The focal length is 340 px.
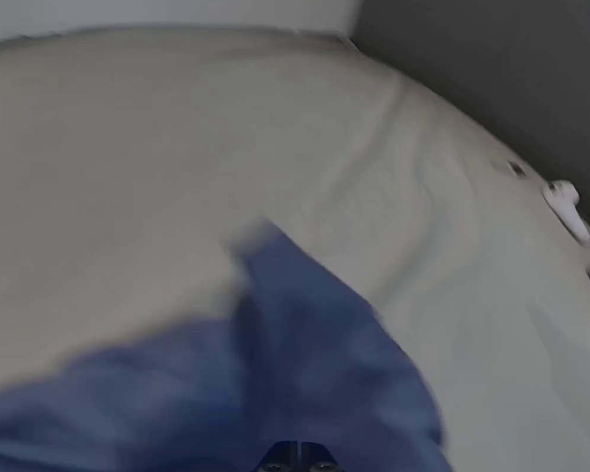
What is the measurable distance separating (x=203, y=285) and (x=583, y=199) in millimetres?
774

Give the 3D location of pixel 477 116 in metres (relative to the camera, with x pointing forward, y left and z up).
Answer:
(0.784, -0.475, 0.336)

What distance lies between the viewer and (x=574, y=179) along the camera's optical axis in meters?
0.568

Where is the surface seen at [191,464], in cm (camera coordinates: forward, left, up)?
(12.9, 5.1, -10.6)

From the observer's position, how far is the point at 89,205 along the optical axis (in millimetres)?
263

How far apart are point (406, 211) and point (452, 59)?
0.752 m

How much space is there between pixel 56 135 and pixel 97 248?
0.227 metres

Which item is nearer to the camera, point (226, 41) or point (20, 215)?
point (20, 215)

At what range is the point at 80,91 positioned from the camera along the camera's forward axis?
0.453 meters

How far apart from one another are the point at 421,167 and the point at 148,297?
0.378 meters

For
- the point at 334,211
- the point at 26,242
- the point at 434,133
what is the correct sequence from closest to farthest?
the point at 26,242
the point at 334,211
the point at 434,133

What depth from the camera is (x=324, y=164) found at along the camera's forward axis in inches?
15.01

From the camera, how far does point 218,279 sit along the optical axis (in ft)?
0.758

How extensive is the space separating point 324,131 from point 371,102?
21.3cm

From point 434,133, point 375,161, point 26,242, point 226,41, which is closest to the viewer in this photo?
point 26,242

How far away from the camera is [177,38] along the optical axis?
786 mm

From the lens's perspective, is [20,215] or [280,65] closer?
[20,215]

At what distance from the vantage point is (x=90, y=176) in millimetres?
293

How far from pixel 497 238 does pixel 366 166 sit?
0.183 metres

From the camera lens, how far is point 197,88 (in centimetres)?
50.2

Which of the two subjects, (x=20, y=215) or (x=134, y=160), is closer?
(x=20, y=215)

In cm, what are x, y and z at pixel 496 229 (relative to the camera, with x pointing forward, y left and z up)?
(37.4, -25.1, 1.6)

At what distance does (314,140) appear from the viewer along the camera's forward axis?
1.385 feet
